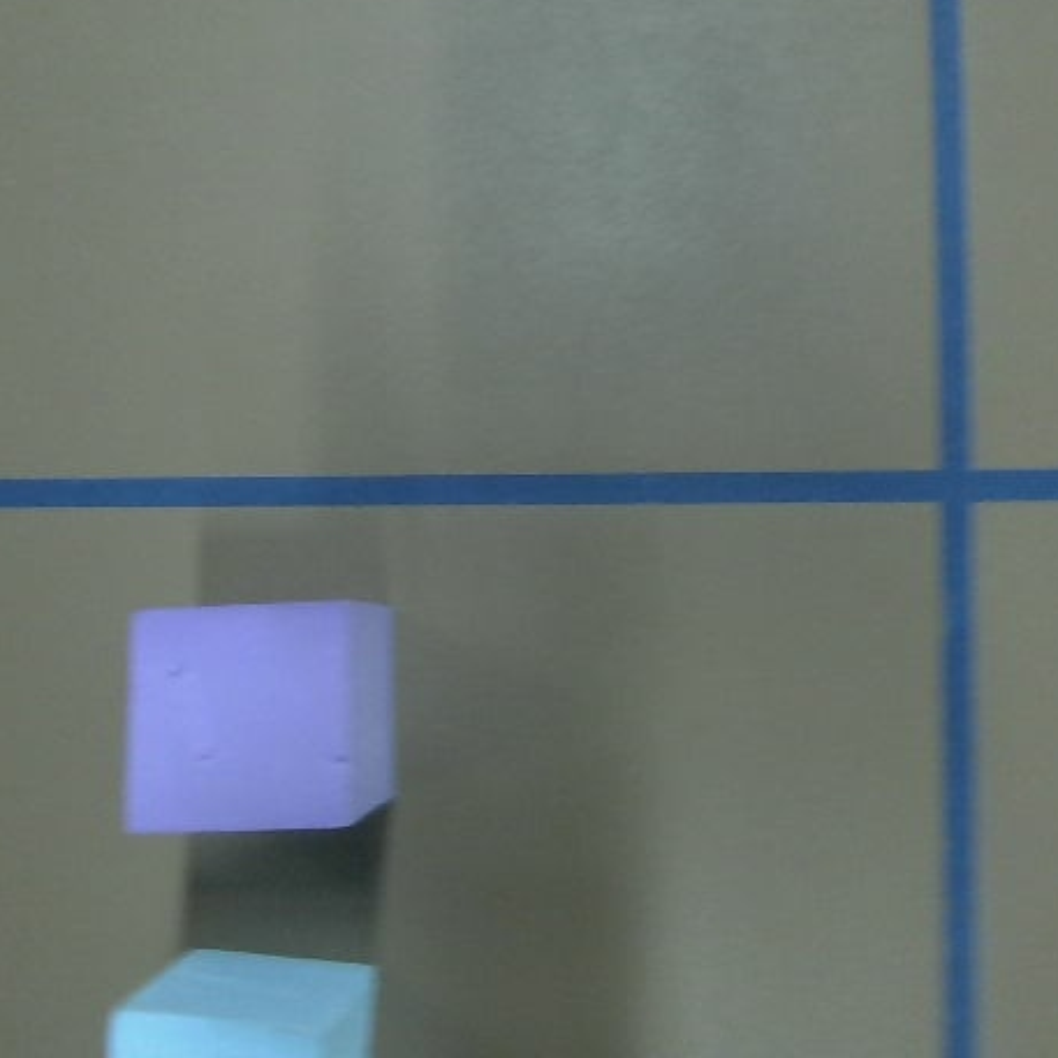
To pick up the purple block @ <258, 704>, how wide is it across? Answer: 0.084m
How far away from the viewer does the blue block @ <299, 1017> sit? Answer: 0.301m
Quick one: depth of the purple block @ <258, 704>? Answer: 0.306m
